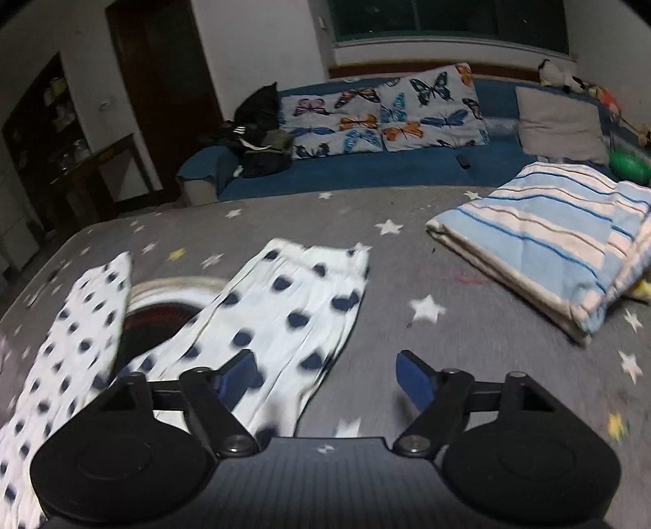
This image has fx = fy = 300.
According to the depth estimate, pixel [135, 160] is 224 centimetres from the camera.
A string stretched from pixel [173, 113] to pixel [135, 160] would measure 66 centimetres.
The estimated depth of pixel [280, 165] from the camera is 140 centimetres.
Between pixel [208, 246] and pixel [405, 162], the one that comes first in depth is pixel [208, 246].
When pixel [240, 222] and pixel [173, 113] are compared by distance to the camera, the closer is pixel [240, 222].
